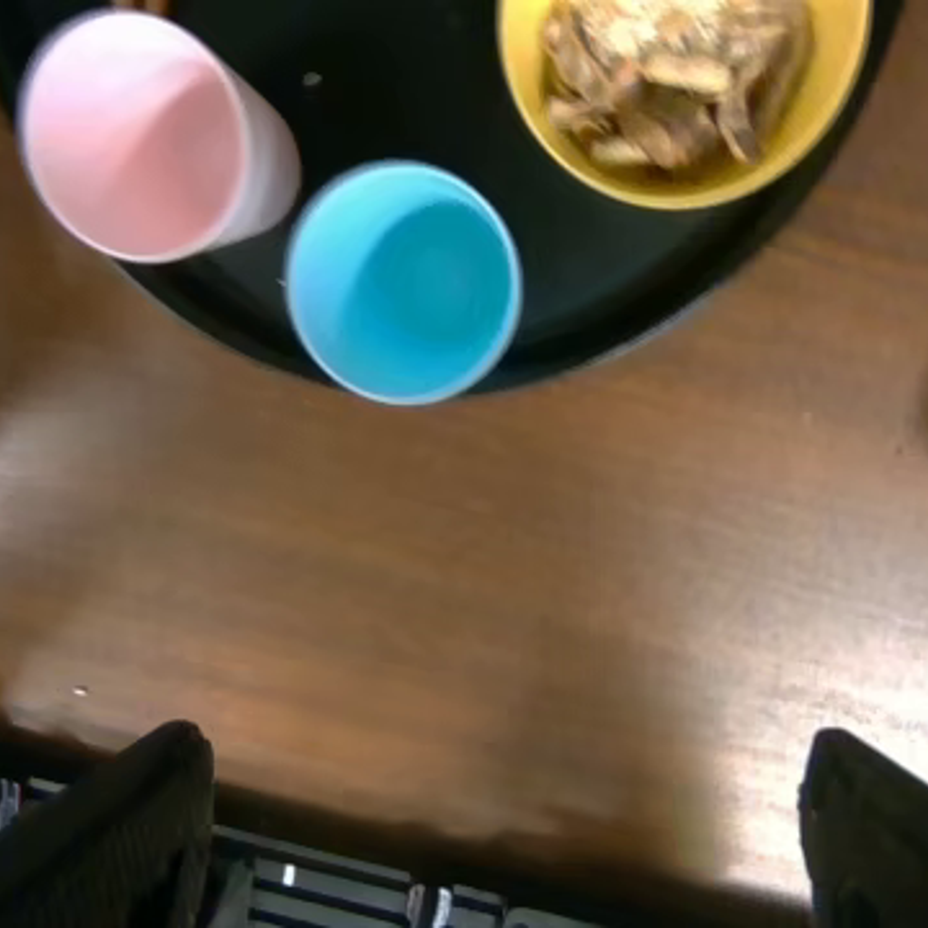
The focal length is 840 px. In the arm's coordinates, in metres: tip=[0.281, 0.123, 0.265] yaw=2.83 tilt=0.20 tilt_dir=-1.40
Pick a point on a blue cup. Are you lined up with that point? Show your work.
Blue cup: pixel (400, 261)
Where the gripper would land: (565, 387)
Error right in the image ~ -0.068 m
Error up in the image ~ 0.054 m
Image right, in the arm's axes = (cos(yaw), sin(yaw)) = (cos(2.83), sin(2.83)) = (-0.952, 0.307)
Image up, in the arm's axes = (-sin(yaw), cos(yaw)) = (-0.307, -0.952)
Move = error right * image right + error up * image up = -0.068 * (-0.952, 0.307) + 0.054 * (-0.307, -0.952) = (0.048, -0.072) m
New position = tip + move = (0.281, 0.123) + (0.048, -0.072) = (0.329, 0.051) m
Distance to move = sqrt(0.048**2 + (-0.072)**2) = 0.087 m
Lined up (within 0.02 m)? 0.087 >= 0.02, so no
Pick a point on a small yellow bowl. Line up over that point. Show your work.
Small yellow bowl: pixel (728, 181)
Where the gripper would land: (565, 387)
Error right in the image ~ 0.056 m
Error up in the image ~ 0.082 m
Image right, in the arm's axes = (cos(yaw), sin(yaw)) = (cos(2.83), sin(2.83)) = (-0.952, 0.307)
Image up, in the arm's axes = (-sin(yaw), cos(yaw)) = (-0.307, -0.952)
Move = error right * image right + error up * image up = 0.056 * (-0.952, 0.307) + 0.082 * (-0.307, -0.952) = (-0.078, -0.061) m
New position = tip + move = (0.281, 0.123) + (-0.078, -0.061) = (0.203, 0.062) m
Distance to move = sqrt((-0.078)**2 + (-0.061)**2) = 0.099 m
Lined up already (within 0.02 m)? 0.099 >= 0.02, so no
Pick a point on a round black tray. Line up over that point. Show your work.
Round black tray: pixel (372, 73)
Where the gripper would land: (565, 387)
Error right in the image ~ -0.081 m
Error up in the image ~ 0.127 m
Image right, in the arm's axes = (cos(yaw), sin(yaw)) = (cos(2.83), sin(2.83)) = (-0.952, 0.307)
Image up, in the arm's axes = (-sin(yaw), cos(yaw)) = (-0.307, -0.952)
Move = error right * image right + error up * image up = -0.081 * (-0.952, 0.307) + 0.127 * (-0.307, -0.952) = (0.038, -0.146) m
New position = tip + move = (0.281, 0.123) + (0.038, -0.146) = (0.319, -0.023) m
Distance to move = sqrt(0.038**2 + (-0.146)**2) = 0.151 m
Lined up already (within 0.02 m)? 0.151 >= 0.02, so no
